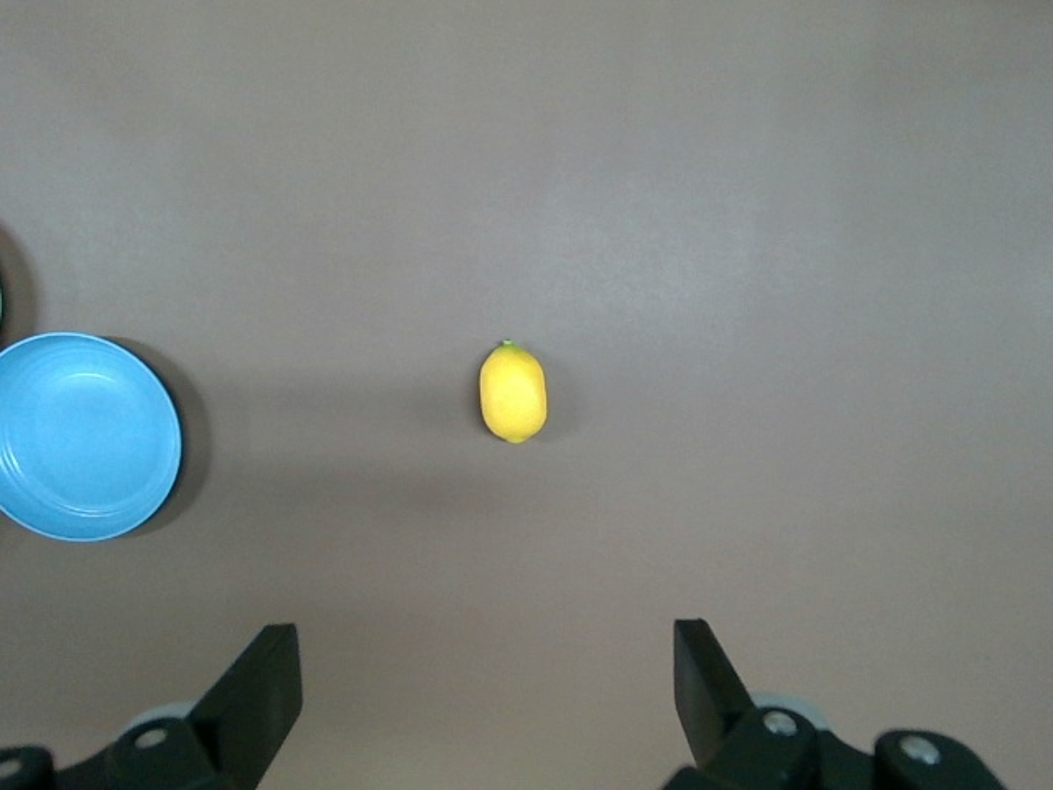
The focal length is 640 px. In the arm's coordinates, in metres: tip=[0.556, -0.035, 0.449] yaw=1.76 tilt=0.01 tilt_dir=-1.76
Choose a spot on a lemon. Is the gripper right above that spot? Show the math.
Lemon: at (514, 399)
Where the gripper would land: (519, 416)
Error right in the picture ≈ -0.004 m
Error up in the picture ≈ 0.015 m
Picture right, in the arm's axes = (cos(yaw), sin(yaw)) = (cos(1.76), sin(1.76)) = (-0.188, 0.982)
Picture up, in the arm's axes = (-sin(yaw), cos(yaw)) = (-0.982, -0.188)
Move = error right × picture right + error up × picture up = -0.004 × (-0.188, 0.982) + 0.015 × (-0.982, -0.188) = (-0.014, -0.007) m
Goal = tip + move = (0.556, -0.035) + (-0.014, -0.007) = (0.542, -0.042) m
Distance to move = √((-0.014)² + (-0.007)²) = 0.016 m
Lined up (within 0.02 m)? 0.016 < 0.02, so yes
